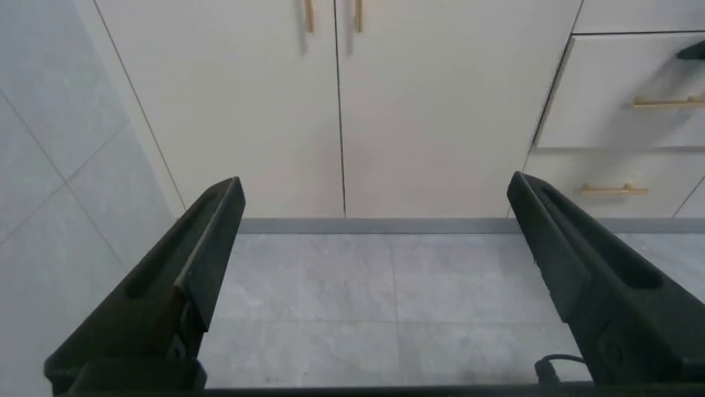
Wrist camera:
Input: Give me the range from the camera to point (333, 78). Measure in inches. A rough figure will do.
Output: approx. 27in
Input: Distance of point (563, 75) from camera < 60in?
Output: yes
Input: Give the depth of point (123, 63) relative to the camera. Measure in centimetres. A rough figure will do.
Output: approx. 65cm
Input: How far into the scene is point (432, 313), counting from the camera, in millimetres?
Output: approx. 826mm
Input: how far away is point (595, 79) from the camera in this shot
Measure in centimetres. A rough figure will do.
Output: approx. 67cm
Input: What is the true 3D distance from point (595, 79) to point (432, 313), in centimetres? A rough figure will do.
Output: approx. 59cm
